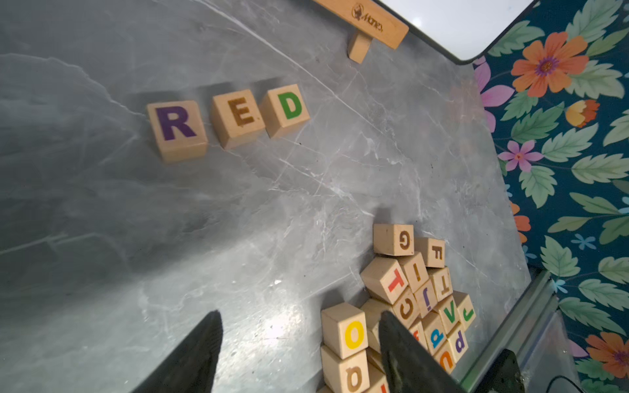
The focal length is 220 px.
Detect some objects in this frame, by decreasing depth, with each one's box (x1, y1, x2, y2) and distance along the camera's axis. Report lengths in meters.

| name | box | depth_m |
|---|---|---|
| wooden letter block | [453, 291, 476, 331] | 0.264 |
| wooden letter block | [448, 323, 468, 363] | 0.250 |
| wooden letter block | [348, 30, 372, 64] | 0.248 |
| wooden letter block | [433, 295, 460, 333] | 0.247 |
| wooden letter block | [427, 267, 453, 302] | 0.246 |
| wooden letter block | [414, 237, 446, 268] | 0.243 |
| wooden letter block | [414, 280, 438, 318] | 0.233 |
| wooden letter block | [397, 253, 429, 293] | 0.228 |
| wooden letter block | [373, 224, 415, 256] | 0.220 |
| wooden letter block | [361, 299, 393, 353] | 0.217 |
| wooden letter block | [360, 257, 408, 305] | 0.209 |
| wooden letter block | [321, 303, 368, 359] | 0.183 |
| wooden letter block | [321, 345, 370, 393] | 0.181 |
| wooden letter block | [259, 84, 310, 139] | 0.179 |
| wooden letter block | [210, 90, 265, 150] | 0.160 |
| wooden letter block | [147, 101, 208, 163] | 0.142 |

